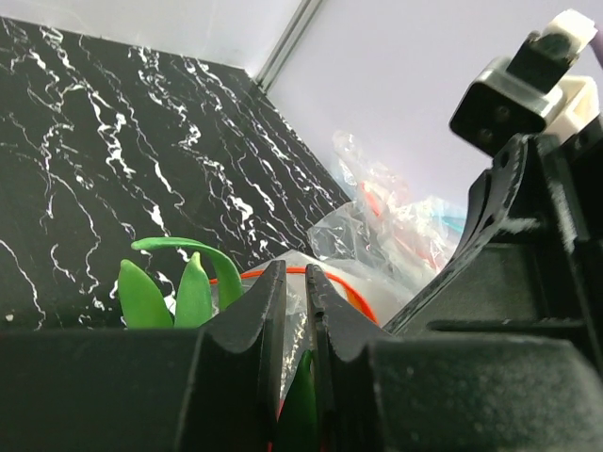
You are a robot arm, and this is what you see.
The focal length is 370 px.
From the lens, the point at (x=188, y=202) is about 17.7 inches away.
Weighing the point at (x=24, y=167) against the point at (x=399, y=24) for camera distance, the nearer is the point at (x=24, y=167).
Measured from the camera, the farther of the point at (x=581, y=285) and the point at (x=83, y=156) is the point at (x=83, y=156).
